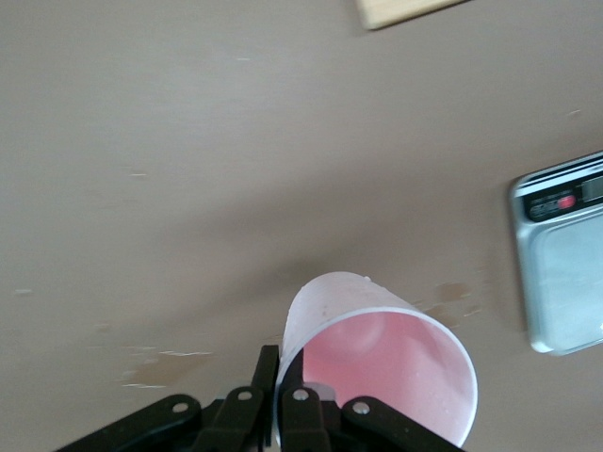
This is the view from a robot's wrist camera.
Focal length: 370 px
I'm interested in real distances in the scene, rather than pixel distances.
A straight line from pixel (529,53) to pixel (209,427) would be 16.1 inches long.
A straight line from pixel (301,106) to pixel (164,101) would be 4.7 inches long.
A straight line from pixel (16,168) to pixel (134,376) would be 8.8 inches long.
Pixel (209,427) and pixel (164,101) differ in depth, and the closer of them is pixel (209,427).
Seen from the camera, pixel (86,295) lies at a depth of 13.6 inches.
